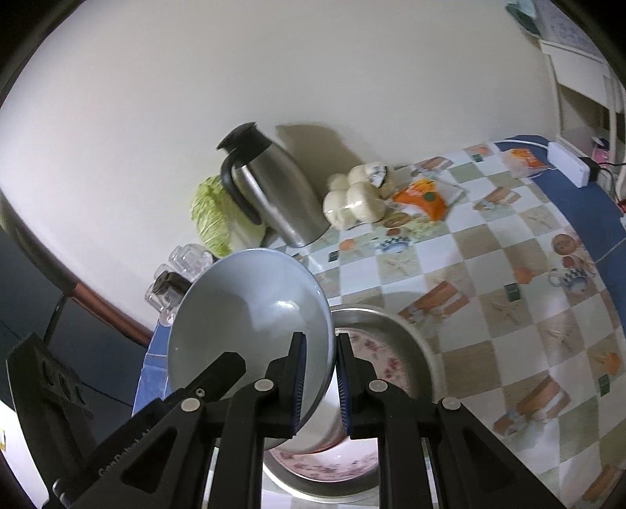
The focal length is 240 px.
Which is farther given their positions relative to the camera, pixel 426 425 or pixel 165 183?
pixel 165 183

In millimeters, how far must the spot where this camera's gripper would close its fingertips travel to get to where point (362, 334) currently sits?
149

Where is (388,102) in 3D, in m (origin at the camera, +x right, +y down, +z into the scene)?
(0.150, -0.365, 0.393)

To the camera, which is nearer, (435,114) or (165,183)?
(435,114)

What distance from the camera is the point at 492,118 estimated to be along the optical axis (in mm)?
358

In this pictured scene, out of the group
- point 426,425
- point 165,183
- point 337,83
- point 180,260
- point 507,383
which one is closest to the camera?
point 426,425

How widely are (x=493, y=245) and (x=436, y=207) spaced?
11.8 centimetres

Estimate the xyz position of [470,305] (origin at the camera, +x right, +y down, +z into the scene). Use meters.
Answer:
(0.199, 0.039, 0.267)

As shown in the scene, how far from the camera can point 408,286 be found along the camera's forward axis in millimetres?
335

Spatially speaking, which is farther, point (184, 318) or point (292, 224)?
point (292, 224)

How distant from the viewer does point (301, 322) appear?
0.486ft

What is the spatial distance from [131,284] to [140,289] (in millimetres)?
56

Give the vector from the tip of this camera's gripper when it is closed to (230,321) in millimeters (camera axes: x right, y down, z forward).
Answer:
(-64, -4, 35)

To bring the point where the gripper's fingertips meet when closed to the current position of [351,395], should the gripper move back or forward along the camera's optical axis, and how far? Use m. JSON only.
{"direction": "back", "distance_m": 0.057}

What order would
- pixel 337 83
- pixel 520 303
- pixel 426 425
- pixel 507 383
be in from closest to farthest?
1. pixel 426 425
2. pixel 507 383
3. pixel 520 303
4. pixel 337 83

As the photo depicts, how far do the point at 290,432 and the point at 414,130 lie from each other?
57.1 cm

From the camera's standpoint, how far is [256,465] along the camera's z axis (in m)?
0.047

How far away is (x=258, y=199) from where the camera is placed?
17.56 inches

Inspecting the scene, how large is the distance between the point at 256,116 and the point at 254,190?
18.7 centimetres

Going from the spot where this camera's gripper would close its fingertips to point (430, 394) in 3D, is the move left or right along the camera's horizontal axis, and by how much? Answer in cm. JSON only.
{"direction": "right", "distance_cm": 10.5}

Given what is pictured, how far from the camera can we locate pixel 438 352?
258mm

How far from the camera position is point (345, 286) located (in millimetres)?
391

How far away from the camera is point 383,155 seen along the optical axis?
1.610 ft

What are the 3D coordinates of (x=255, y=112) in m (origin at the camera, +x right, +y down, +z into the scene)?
(-0.135, -0.356, 0.425)

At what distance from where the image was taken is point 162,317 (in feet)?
2.186

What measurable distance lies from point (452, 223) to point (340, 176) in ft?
0.830

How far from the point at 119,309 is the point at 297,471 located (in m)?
1.622
